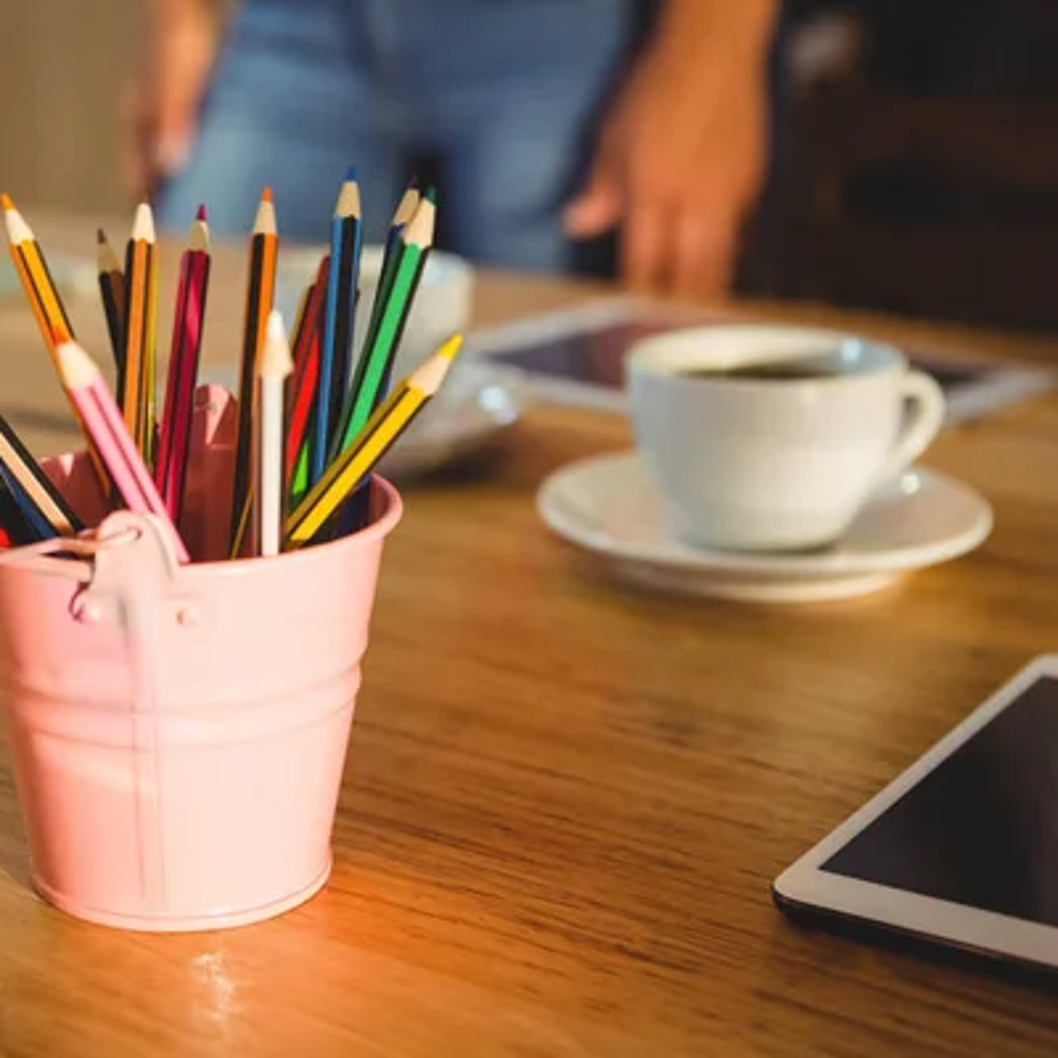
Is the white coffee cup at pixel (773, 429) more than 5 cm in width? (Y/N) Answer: Y
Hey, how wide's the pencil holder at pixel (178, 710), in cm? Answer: The width across the pencil holder at pixel (178, 710) works out to 9.8 cm.
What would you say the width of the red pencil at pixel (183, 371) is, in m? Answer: The width of the red pencil at pixel (183, 371) is 0.007 m.
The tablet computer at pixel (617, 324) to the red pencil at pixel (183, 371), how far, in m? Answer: The 3D distance between the tablet computer at pixel (617, 324) and the red pencil at pixel (183, 371) comes to 0.643 m.
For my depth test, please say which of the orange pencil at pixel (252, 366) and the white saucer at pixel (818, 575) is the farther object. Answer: Between the orange pencil at pixel (252, 366) and the white saucer at pixel (818, 575), the more distant from the lens is the white saucer.
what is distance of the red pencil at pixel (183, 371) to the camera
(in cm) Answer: The red pencil at pixel (183, 371) sits 70.5 cm from the camera.
